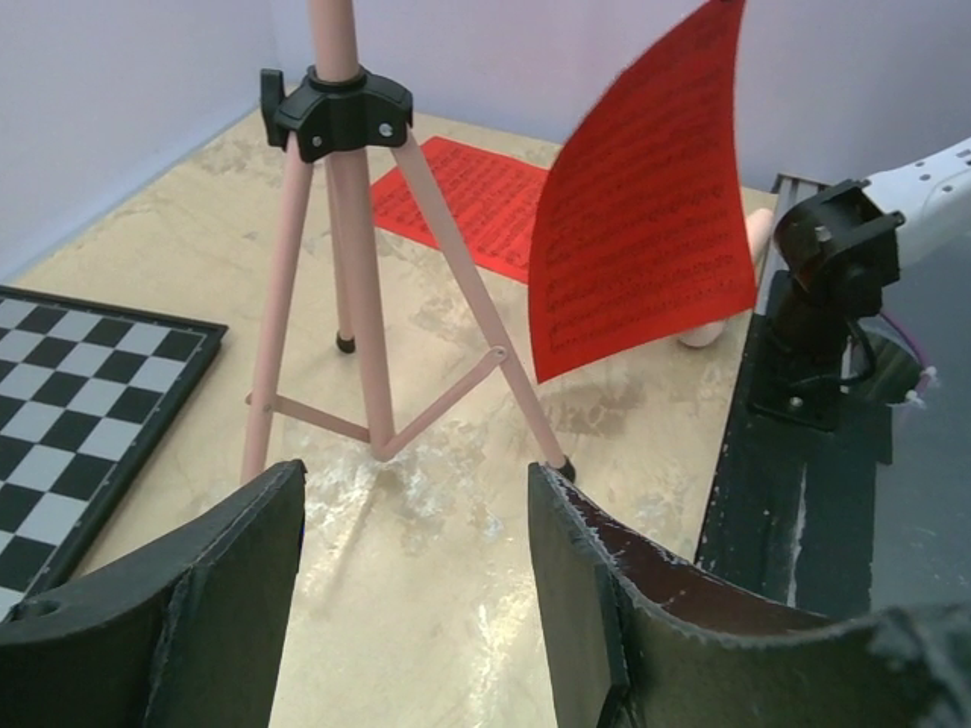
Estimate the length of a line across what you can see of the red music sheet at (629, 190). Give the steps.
Physical span ≈ 13.7 cm
Edge pixels: (542, 194), (739, 186)
Span in pixels = √((739 - 542)² + (194 - 186)²) = 197 px
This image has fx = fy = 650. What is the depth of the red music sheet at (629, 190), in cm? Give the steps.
Distance = focal length × physical span / span in pixels = 650 × 13.7 / 197 = 45.2 cm
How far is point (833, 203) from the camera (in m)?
0.503
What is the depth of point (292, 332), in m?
0.620
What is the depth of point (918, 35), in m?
0.645
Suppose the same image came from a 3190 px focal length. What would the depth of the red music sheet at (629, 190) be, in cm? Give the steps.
Distance = focal length × physical span / span in pixels = 3190 × 13.7 / 197 = 221.8 cm
